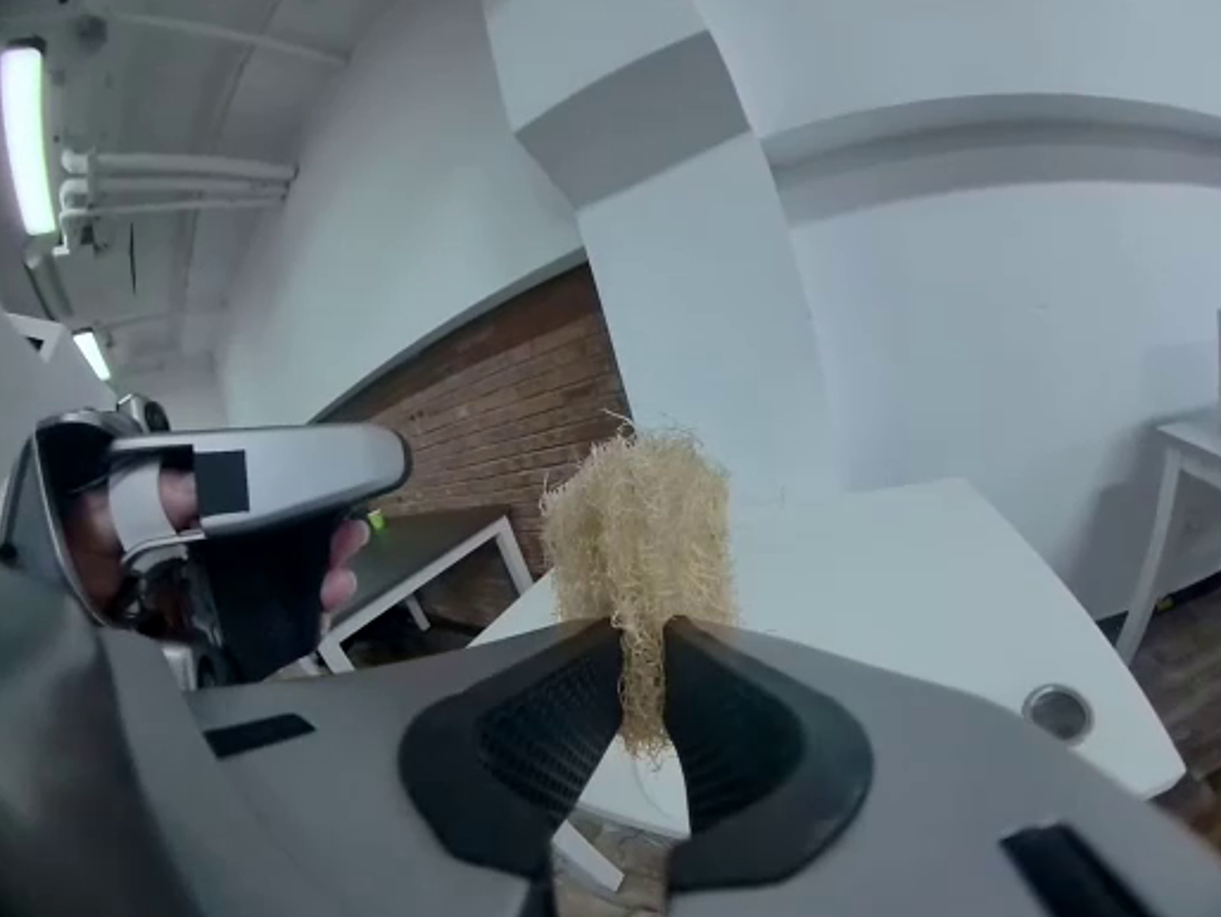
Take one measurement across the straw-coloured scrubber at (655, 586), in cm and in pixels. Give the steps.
Real size: about 5.8 cm
Edges: (558, 591), (732, 583)
Apparent size = sqrt((732 - 558)^2 + (591 - 583)^2) = 174 px
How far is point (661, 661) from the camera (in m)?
0.101
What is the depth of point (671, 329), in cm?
68.5
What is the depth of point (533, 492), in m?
1.191
